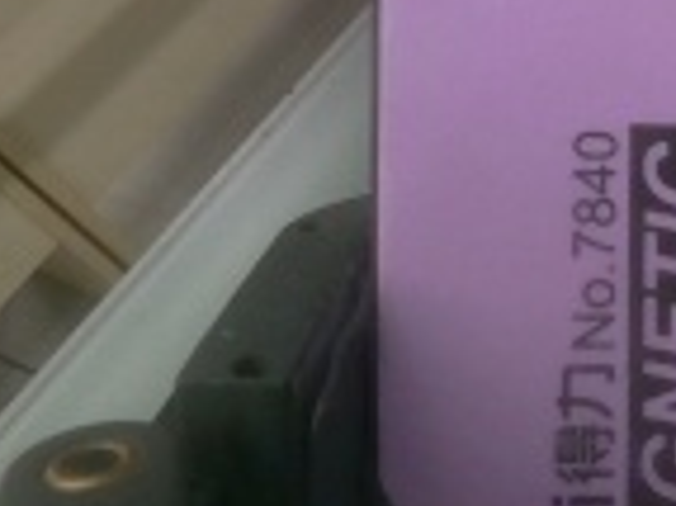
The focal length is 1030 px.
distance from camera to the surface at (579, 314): 8.5 centimetres
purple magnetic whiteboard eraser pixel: (659, 229)
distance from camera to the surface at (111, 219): 163.8 centimetres
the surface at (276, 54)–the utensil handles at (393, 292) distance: Utensil handles not found
